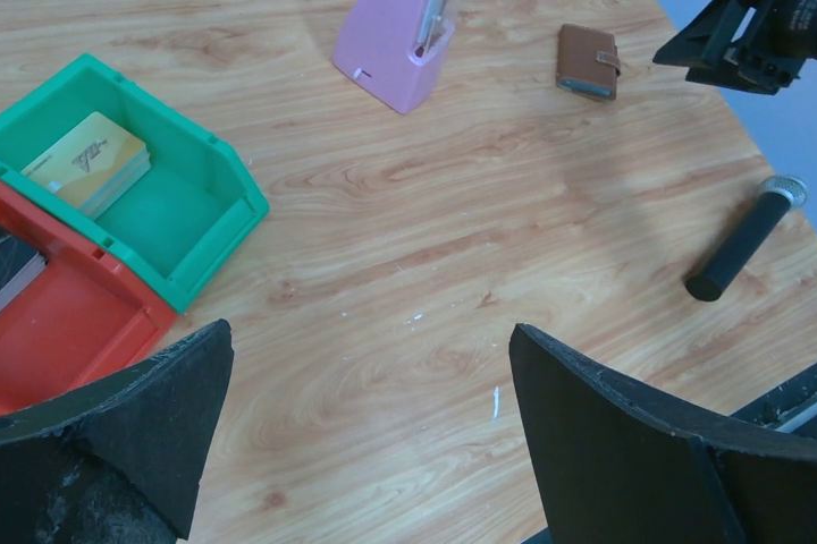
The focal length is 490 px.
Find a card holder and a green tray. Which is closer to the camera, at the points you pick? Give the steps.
Card holder: pixel (588, 61), depth ≈ 62.4 cm
Green tray: pixel (180, 220), depth ≈ 43.5 cm
Comparison: 43.5 < 62.4
Closer to the camera: green tray
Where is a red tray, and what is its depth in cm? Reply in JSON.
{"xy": [87, 320], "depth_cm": 38.6}
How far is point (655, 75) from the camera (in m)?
0.680
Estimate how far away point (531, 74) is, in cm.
61.7
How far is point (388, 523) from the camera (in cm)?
39.1
